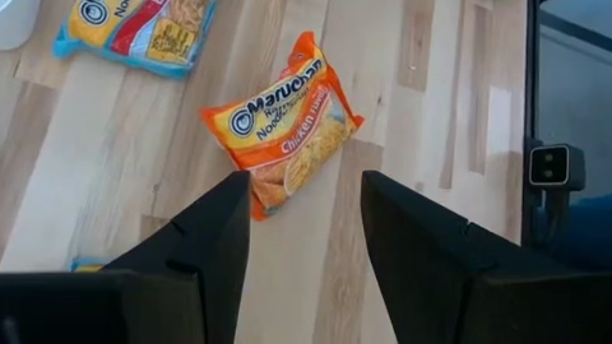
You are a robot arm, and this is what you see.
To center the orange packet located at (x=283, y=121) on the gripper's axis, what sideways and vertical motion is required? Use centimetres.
Right: 0.2 cm / down: 6.3 cm

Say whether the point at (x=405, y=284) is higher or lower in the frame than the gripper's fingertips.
Lower

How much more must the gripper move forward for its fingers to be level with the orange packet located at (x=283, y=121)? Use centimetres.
Approx. 22.4 cm

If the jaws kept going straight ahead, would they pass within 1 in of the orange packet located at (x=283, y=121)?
No

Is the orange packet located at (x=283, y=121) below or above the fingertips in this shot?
Above

